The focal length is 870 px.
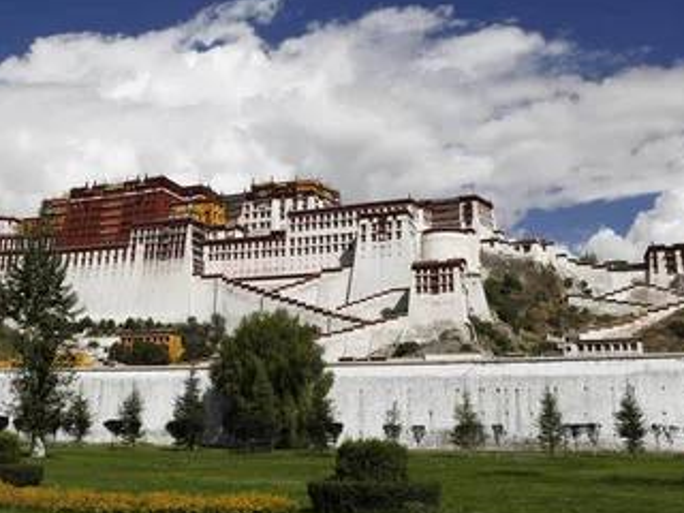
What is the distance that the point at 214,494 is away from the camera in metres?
16.7

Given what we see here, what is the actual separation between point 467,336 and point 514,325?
1157 cm

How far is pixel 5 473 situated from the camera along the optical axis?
17.5 metres

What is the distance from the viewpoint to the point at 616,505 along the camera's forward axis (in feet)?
55.8

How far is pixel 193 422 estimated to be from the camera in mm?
42649

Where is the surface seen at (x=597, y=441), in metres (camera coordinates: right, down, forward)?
(11.39, 8.33, 41.64)

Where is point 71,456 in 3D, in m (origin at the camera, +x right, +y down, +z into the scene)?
(-10.17, 7.55, 31.98)

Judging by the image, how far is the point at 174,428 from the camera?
43.0 meters

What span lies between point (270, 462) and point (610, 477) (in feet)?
38.4

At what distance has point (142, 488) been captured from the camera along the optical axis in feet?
60.7

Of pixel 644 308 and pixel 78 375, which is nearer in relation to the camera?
pixel 78 375

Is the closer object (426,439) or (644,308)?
(426,439)

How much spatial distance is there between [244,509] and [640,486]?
1068 centimetres

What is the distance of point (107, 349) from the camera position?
74.9 meters

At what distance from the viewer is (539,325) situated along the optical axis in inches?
3229

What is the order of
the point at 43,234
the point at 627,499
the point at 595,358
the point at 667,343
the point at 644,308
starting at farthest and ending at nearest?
1. the point at 644,308
2. the point at 667,343
3. the point at 595,358
4. the point at 43,234
5. the point at 627,499

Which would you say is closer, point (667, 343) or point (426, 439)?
point (426, 439)

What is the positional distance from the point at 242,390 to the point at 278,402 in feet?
6.42

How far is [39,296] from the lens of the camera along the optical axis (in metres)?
32.2

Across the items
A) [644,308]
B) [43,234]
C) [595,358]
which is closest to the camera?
[43,234]

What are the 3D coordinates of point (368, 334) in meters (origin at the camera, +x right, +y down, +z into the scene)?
(1.84, 5.81, 65.87)

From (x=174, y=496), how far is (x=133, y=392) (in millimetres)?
34470

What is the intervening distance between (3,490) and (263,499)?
5.05 meters
